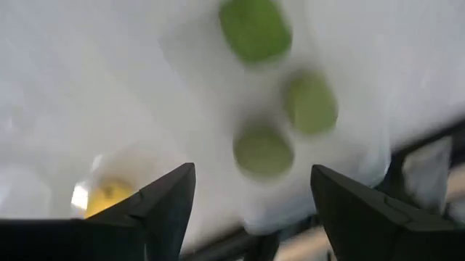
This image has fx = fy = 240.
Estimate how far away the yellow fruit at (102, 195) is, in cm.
24.6
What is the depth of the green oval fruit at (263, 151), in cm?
20.9
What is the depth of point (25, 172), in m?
0.219
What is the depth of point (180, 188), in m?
0.081
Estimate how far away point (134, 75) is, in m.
0.183
